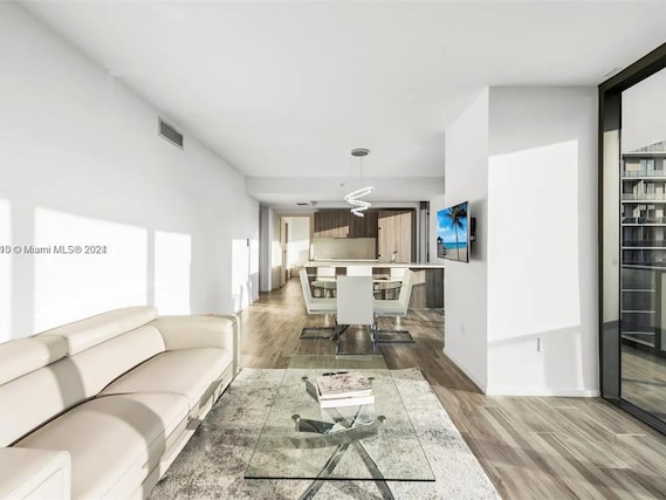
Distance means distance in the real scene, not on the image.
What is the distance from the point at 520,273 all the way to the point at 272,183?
17.1 ft

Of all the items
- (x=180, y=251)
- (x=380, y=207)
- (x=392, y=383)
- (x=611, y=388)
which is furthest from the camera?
(x=380, y=207)

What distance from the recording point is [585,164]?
311 centimetres

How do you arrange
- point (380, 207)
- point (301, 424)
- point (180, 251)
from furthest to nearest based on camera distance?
point (380, 207) → point (180, 251) → point (301, 424)

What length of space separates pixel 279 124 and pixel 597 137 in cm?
318

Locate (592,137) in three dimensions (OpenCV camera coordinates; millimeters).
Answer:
(2331, -1008, 3123)

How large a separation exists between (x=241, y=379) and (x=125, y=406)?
161 centimetres

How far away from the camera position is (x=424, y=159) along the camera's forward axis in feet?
19.1

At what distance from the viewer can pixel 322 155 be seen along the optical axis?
5.48m

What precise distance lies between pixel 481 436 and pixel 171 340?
99.2 inches

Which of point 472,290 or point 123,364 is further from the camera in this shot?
point 472,290

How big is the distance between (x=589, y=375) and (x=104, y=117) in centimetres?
465

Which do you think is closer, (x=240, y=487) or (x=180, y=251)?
(x=240, y=487)

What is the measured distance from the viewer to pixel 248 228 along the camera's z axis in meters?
7.39

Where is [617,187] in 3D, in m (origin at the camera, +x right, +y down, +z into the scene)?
(2.48, -0.54, 3.04)

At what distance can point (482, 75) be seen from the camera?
9.46 ft

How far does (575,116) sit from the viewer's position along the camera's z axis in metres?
3.13

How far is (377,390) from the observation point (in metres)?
2.18

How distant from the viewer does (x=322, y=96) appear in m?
3.27

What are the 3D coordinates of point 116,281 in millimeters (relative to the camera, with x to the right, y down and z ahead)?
(-1830, 267, 2902)

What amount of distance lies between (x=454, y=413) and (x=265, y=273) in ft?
24.1

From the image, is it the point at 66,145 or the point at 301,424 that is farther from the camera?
the point at 66,145

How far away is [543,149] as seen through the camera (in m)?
3.12
